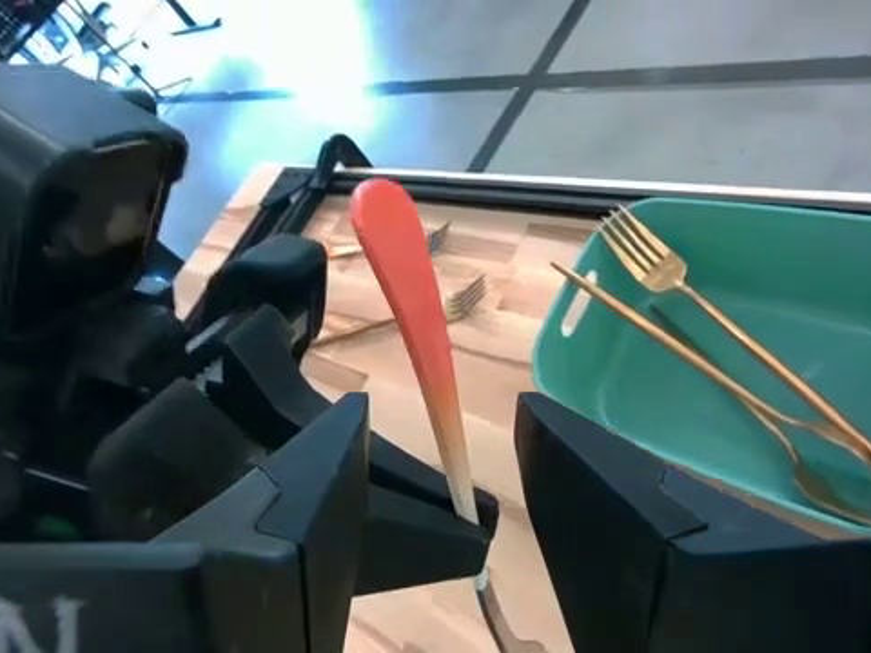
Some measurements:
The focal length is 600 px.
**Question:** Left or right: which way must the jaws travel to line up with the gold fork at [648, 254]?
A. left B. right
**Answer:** B

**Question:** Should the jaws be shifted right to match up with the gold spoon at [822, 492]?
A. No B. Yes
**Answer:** B

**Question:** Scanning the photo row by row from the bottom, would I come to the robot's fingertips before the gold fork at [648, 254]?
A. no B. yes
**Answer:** B

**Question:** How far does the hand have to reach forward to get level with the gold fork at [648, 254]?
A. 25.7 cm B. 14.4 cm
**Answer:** A

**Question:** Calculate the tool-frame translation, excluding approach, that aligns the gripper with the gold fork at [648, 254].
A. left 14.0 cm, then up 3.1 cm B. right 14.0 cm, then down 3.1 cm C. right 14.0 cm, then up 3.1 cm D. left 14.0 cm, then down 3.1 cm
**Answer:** B

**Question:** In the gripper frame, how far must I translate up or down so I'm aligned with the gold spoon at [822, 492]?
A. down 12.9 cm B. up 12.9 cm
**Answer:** A

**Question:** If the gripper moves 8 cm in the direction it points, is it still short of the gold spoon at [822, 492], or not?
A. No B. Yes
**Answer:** B

